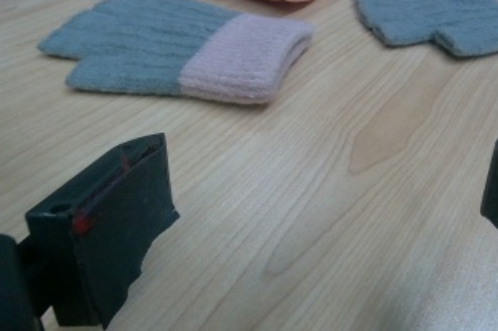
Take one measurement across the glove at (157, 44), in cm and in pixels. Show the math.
True size ≈ 15.8 cm
Endpoints: (49, 35), (298, 56)
Size in the image = √((298 − 49)² + (56 − 35)²) = 250 px
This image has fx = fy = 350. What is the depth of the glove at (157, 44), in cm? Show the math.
Distance from the camera = focal length × true size / size in the image = 350 × 15.8 / 250 = 22.1 cm
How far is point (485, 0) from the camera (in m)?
0.258
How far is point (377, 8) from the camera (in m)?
0.255
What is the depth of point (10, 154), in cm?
15.8
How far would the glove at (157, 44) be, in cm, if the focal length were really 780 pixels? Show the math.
Distance from the camera = focal length × true size / size in the image = 780 × 15.8 / 250 = 49.3 cm
